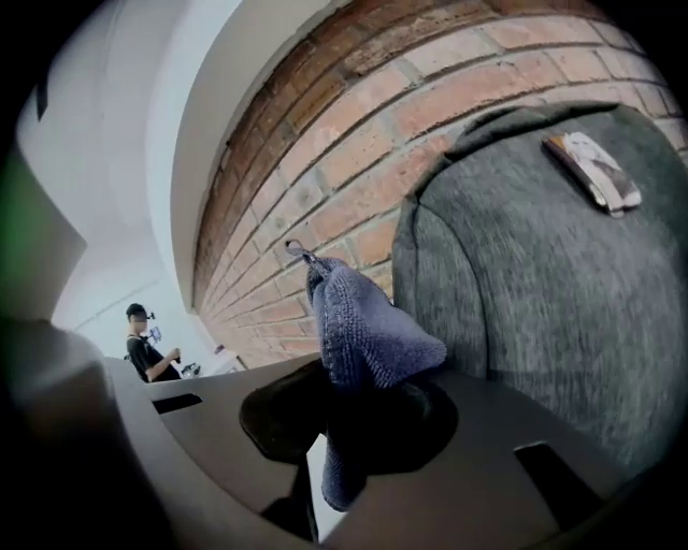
Measured from the camera, the closer of the spot at pixel (256,188) and the spot at pixel (282,142) is the spot at pixel (282,142).
The photo places the spot at pixel (375,202) at a depth of 19.6 centimeters.
From the lens, the spot at pixel (266,264) is about 36.5 centimeters away.
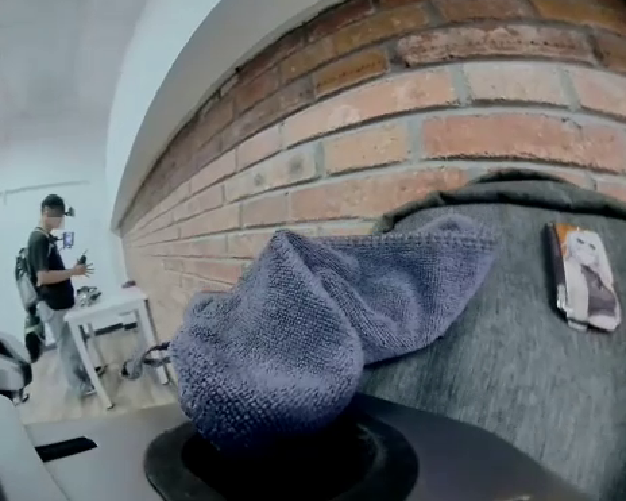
Measured from the camera, the closer of the spot at pixel (313,155) and the spot at pixel (404,209) is the spot at pixel (404,209).
The photo places the spot at pixel (348,207) at a depth of 25.6 centimeters.
From the lens, the spot at pixel (270,137) is about 32.0 centimeters away.
